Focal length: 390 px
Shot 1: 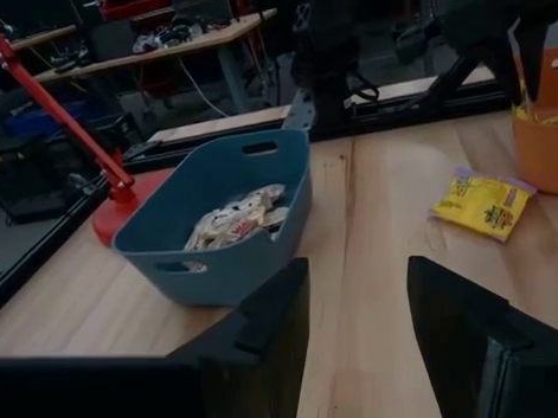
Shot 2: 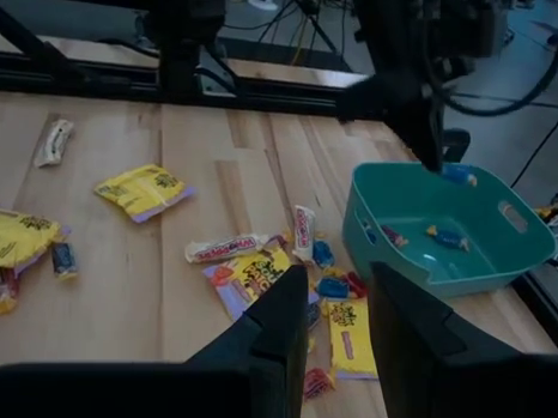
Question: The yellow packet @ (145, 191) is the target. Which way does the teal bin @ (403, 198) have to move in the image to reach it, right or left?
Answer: left

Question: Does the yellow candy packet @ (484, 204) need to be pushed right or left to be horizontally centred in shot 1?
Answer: left

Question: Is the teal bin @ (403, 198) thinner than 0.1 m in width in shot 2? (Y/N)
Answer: N

